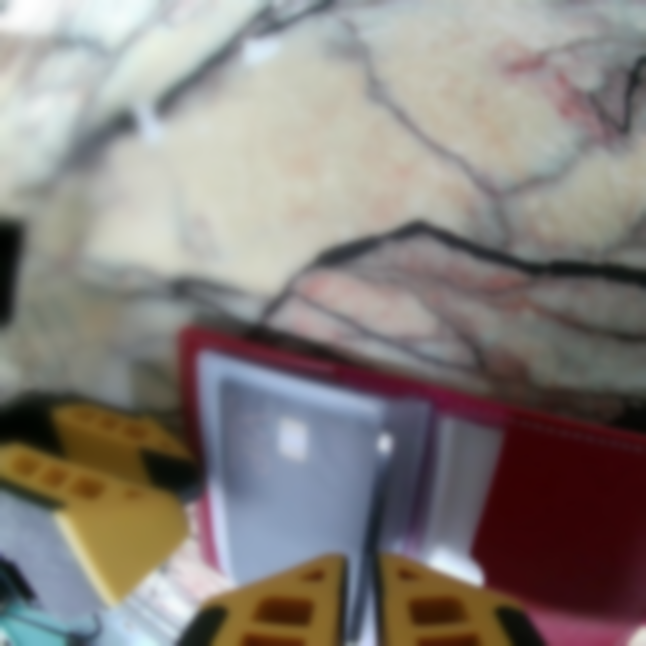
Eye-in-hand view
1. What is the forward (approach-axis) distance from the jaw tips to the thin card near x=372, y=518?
0.8 cm
